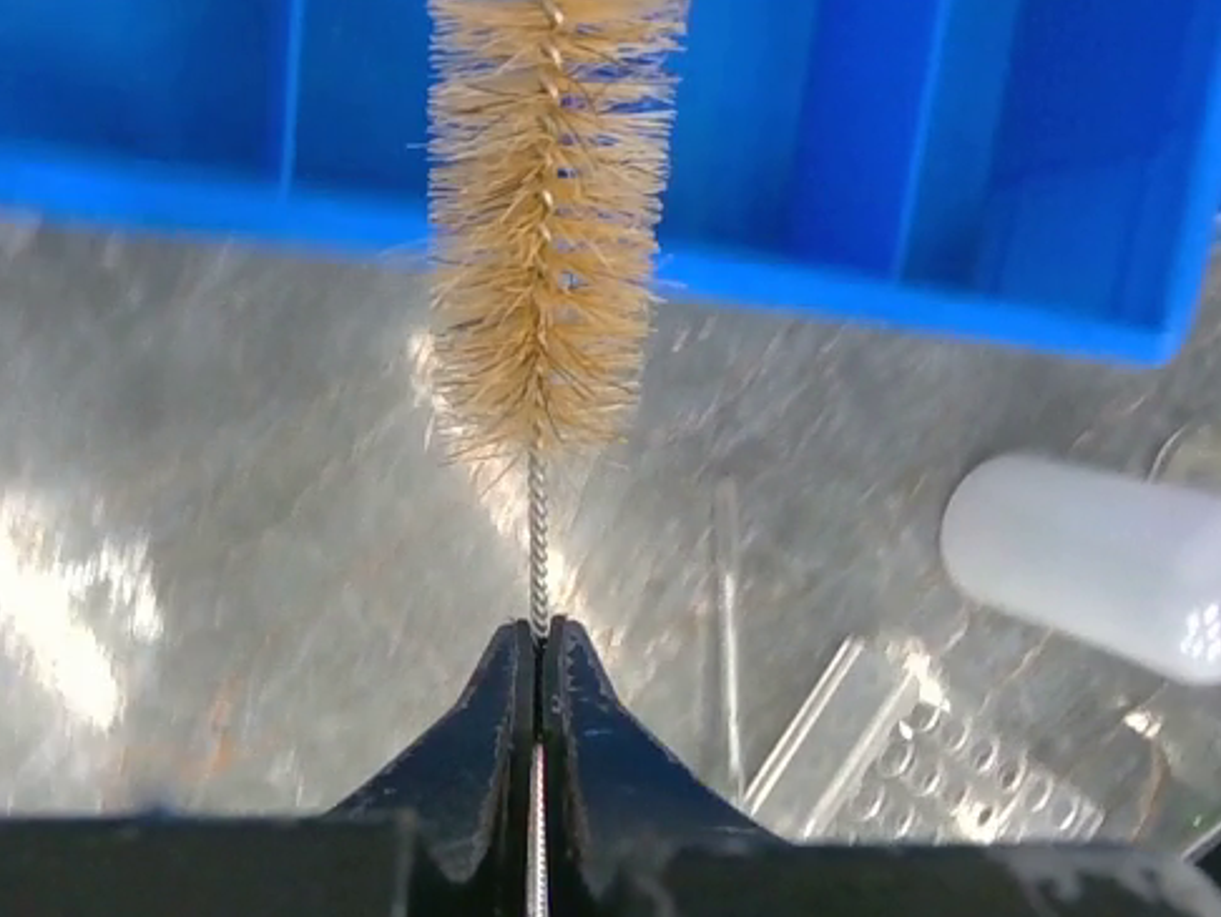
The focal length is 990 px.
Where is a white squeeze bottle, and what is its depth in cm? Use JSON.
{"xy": [1187, 581], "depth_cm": 28.8}
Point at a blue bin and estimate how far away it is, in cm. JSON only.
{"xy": [958, 114], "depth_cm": 33.5}
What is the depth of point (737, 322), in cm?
32.5
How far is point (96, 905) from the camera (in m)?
0.032
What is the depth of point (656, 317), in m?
0.314
